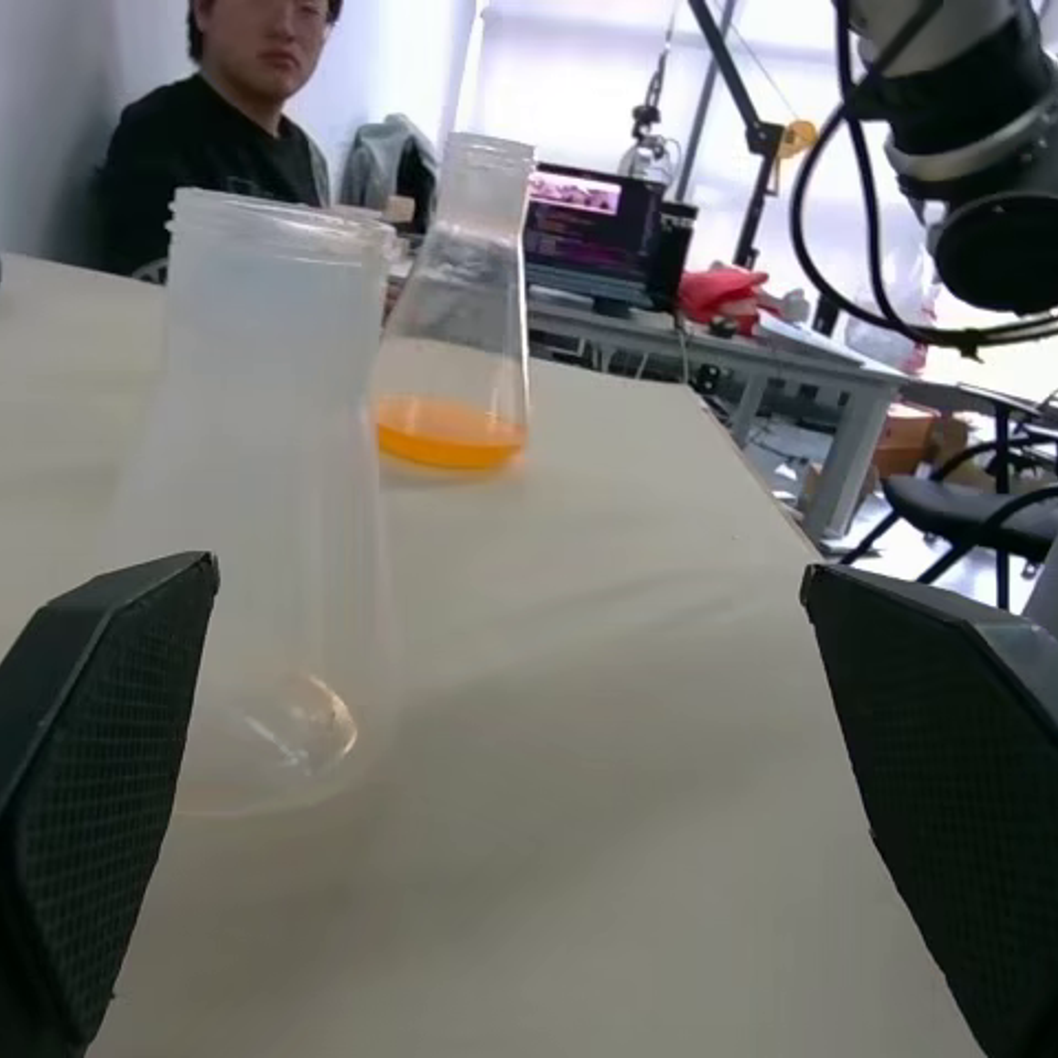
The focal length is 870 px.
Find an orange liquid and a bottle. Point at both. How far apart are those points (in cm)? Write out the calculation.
Orange liquid: at (441, 435), depth ≈ 45.1 cm
Bottle: at (452, 364), depth ≈ 44.1 cm
Offset in the image plane ≈ 3.5 cm
Depth offset = 45.1 − 44.1 = 1.0 cm
Distance = √(offset in the image plane² + depth offset²) = √(3.5² + 1.0²) = 3.6 cm
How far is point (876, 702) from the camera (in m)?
0.09
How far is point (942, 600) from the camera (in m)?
0.08
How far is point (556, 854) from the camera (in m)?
0.20
